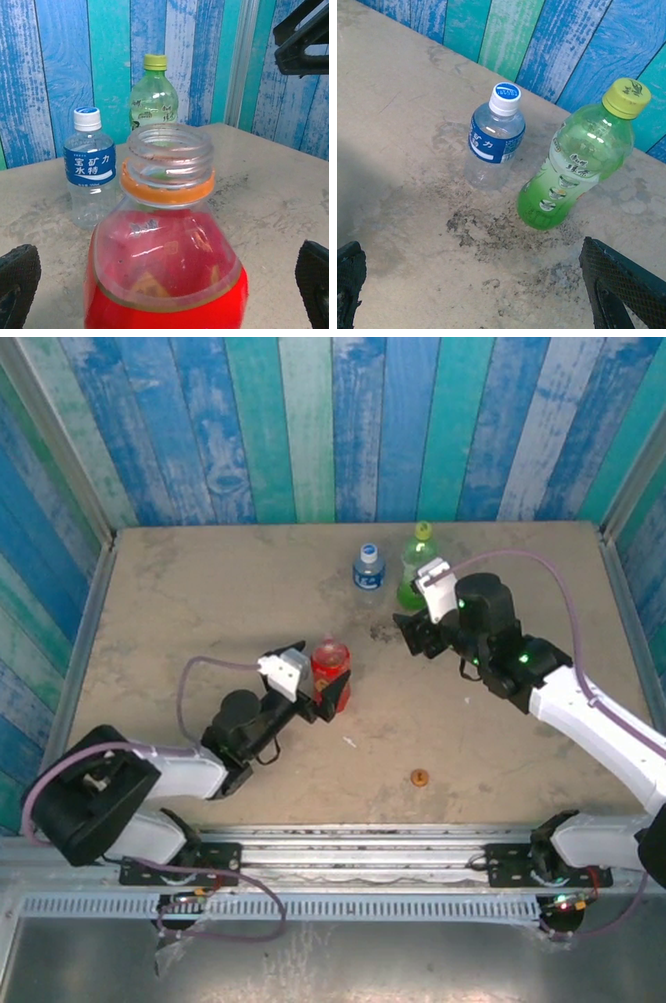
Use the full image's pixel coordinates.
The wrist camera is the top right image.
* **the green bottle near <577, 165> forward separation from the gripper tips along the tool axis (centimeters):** 15
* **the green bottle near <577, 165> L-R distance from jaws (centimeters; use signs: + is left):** -10
